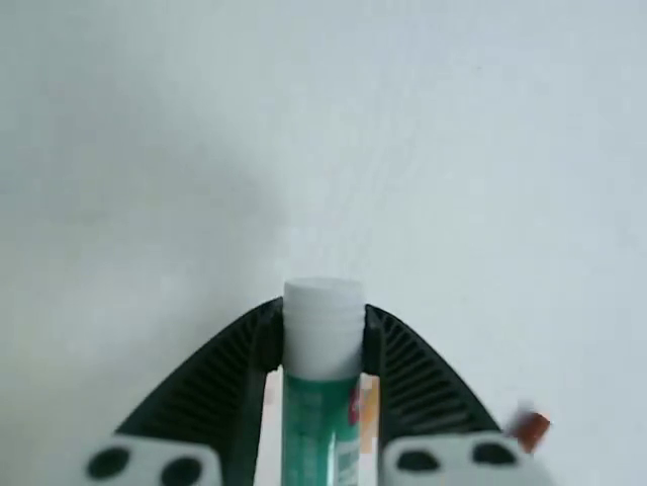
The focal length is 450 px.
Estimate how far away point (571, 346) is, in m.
0.214
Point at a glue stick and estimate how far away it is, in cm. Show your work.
Pixel: (321, 308)
Edges: (283, 381), (359, 382)
Apparent size = √((359 − 283)² + (382 − 381)²) = 76 px
True size ≈ 2.1 cm
Depth = focal length × true size ÷ apparent size = 450 × 2.1 ÷ 76 = 12.4 cm
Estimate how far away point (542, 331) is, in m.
0.210
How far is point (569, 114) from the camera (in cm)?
20.3
